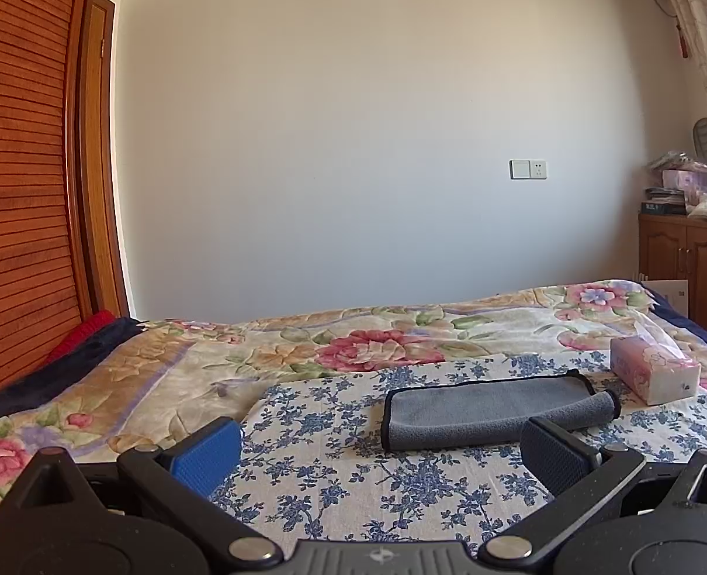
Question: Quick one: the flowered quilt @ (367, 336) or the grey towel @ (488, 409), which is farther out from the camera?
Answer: flowered quilt

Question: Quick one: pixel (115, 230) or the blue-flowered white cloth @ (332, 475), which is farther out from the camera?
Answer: pixel (115, 230)

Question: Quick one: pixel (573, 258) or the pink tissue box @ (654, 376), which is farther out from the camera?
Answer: pixel (573, 258)

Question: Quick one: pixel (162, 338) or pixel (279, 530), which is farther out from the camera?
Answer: pixel (162, 338)

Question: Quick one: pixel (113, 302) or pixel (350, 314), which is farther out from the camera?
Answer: pixel (113, 302)

